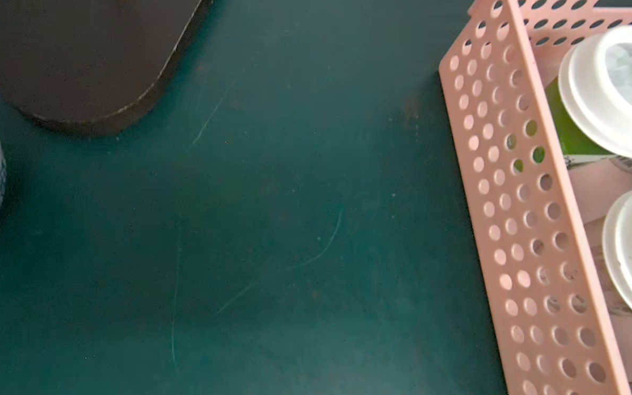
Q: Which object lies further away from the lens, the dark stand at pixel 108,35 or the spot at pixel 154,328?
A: dark stand at pixel 108,35
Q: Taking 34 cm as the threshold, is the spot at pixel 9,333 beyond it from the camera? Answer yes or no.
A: no
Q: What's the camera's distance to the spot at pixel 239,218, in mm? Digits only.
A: 228
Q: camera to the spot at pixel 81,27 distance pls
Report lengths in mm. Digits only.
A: 227
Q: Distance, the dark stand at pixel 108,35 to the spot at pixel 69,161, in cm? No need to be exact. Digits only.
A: 8
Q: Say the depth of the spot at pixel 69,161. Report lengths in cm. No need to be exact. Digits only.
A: 22
